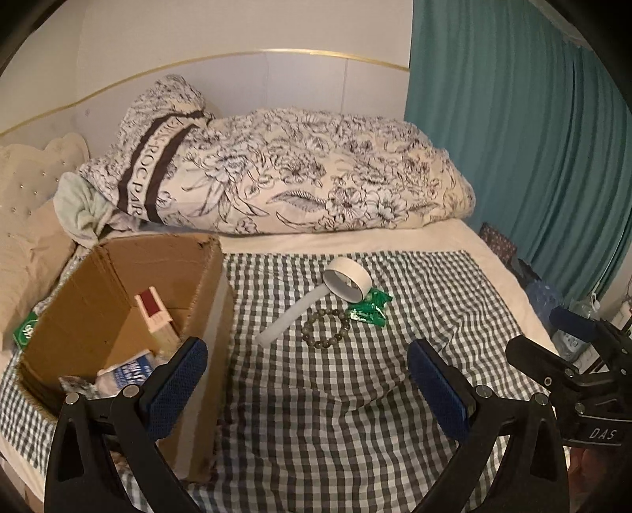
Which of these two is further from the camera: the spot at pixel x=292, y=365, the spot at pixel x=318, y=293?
the spot at pixel x=318, y=293
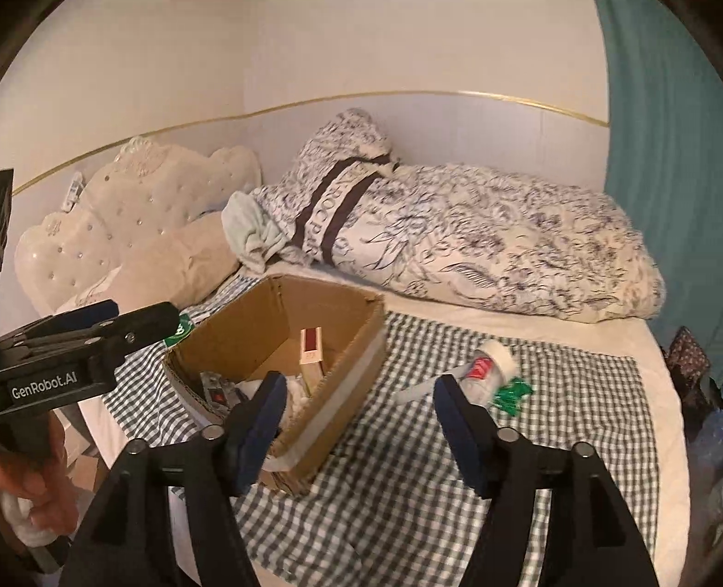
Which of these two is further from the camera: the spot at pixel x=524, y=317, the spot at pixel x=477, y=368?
the spot at pixel x=524, y=317
